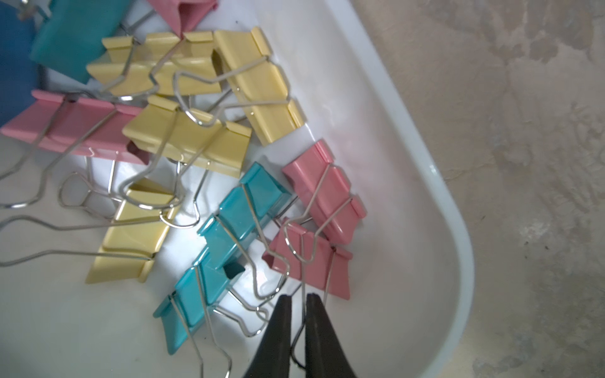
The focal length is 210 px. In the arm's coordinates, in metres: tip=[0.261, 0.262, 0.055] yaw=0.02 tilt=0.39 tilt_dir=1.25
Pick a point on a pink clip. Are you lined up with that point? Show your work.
Pink clip: at (108, 145)
Where the gripper would land: (294, 281)
Offset right in the image: about -0.090 m
Offset up in the image: about 0.069 m
Image right, in the arm's axes = (cos(yaw), sin(yaw)) = (cos(0.02), sin(0.02)) = (1.000, 0.020)
Image up, in the arm's axes = (-sin(yaw), cos(yaw)) = (-0.020, 1.000)
Move = offset right * image right + offset up * image up = -0.090 * (1.000, 0.020) + 0.069 * (-0.020, 1.000) = (-0.091, 0.067) m
Target = tip + move = (0.261, 0.262) + (-0.091, 0.067) = (0.170, 0.329) m
Distance to move = sqrt((-0.091)^2 + 0.067^2) = 0.113 m
Lined up (within 0.02 m)? 0.113 >= 0.02, so no
